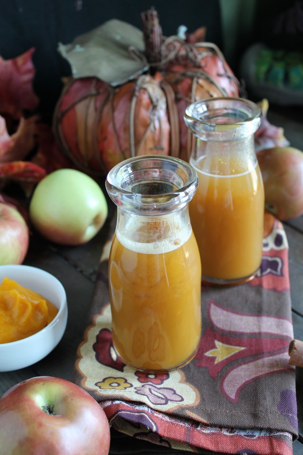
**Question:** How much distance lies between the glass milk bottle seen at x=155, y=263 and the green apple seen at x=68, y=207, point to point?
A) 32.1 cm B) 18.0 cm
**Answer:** B

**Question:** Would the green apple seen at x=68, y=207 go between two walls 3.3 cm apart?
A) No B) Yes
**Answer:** A

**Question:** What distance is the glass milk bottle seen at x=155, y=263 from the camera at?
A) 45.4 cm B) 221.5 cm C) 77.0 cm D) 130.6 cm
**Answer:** A

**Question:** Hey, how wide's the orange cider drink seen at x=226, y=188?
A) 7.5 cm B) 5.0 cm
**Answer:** B

